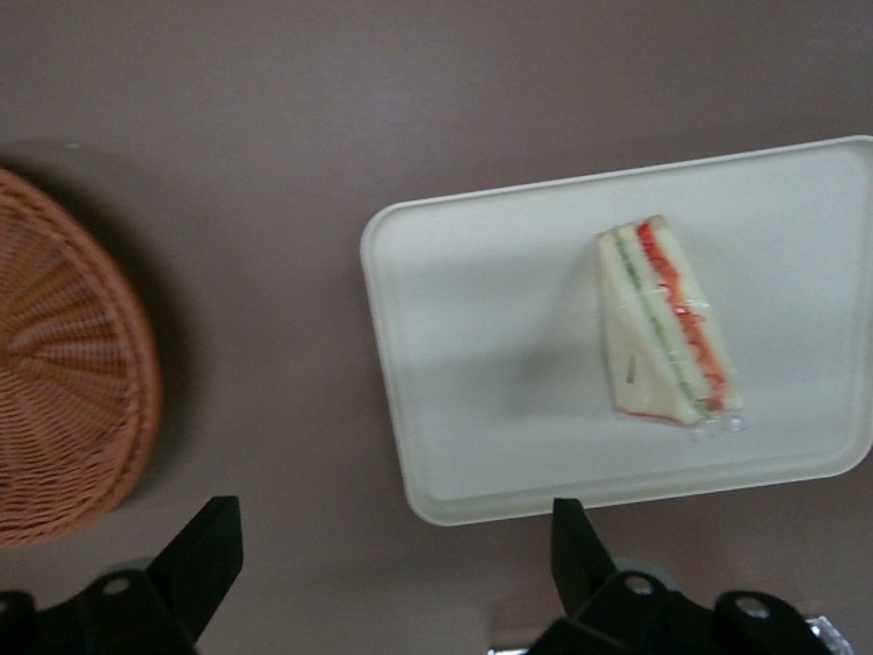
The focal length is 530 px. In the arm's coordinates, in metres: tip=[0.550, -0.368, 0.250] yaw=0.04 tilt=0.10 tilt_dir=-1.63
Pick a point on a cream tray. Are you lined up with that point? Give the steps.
Cream tray: pixel (491, 355)
Spot straight below the gripper: (424, 320)
Error right in the image ≈ 0.051 m
Error up in the image ≈ -0.029 m
Image right, in the arm's axes = (cos(yaw), sin(yaw)) = (cos(0.04), sin(0.04)) = (0.999, 0.040)
Image up, in the arm's axes = (-sin(yaw), cos(yaw)) = (-0.040, 0.999)
Move = error right · image right + error up · image up = 0.051 · (0.999, 0.040) + (-0.029) · (-0.040, 0.999) = (0.052, -0.027) m
New position = tip + move = (0.550, -0.368) + (0.052, -0.027) = (0.602, -0.395) m
Distance to move = √(0.052² + (-0.027)²) = 0.059 m
Lined up (within 0.02 m)? 0.059 ≥ 0.02, so no
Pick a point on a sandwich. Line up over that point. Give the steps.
Sandwich: pixel (667, 329)
Spot straight below the gripper: (424, 320)
Error right in the image ≈ 0.151 m
Error up in the image ≈ 0.011 m
Image right, in the arm's axes = (cos(yaw), sin(yaw)) = (cos(0.04), sin(0.04)) = (0.999, 0.040)
Image up, in the arm's axes = (-sin(yaw), cos(yaw)) = (-0.040, 0.999)
Move = error right · image right + error up · image up = 0.151 · (0.999, 0.040) + 0.011 · (-0.040, 0.999) = (0.150, 0.017) m
New position = tip + move = (0.550, -0.368) + (0.150, 0.017) = (0.700, -0.351) m
Distance to move = √(0.150² + 0.017²) = 0.151 m
Lined up to begin with (within 0.02 m)? 0.151 ≥ 0.02, so no
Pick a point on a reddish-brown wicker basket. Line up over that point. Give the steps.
Reddish-brown wicker basket: pixel (62, 370)
Spot straight below the gripper: (424, 320)
Error right in the image ≈ -0.276 m
Error up in the image ≈ -0.033 m
Image right, in the arm's axes = (cos(yaw), sin(yaw)) = (cos(0.04), sin(0.04)) = (0.999, 0.040)
Image up, in the arm's axes = (-sin(yaw), cos(yaw)) = (-0.040, 0.999)
Move = error right · image right + error up · image up = -0.276 · (0.999, 0.040) + (-0.033) · (-0.040, 0.999) = (-0.274, -0.044) m
New position = tip + move = (0.550, -0.368) + (-0.274, -0.044) = (0.276, -0.412) m
Distance to move = √((-0.274)² + (-0.044)²) = 0.278 m
Lined up to begin with (within 0.02 m)? 0.278 ≥ 0.02, so no
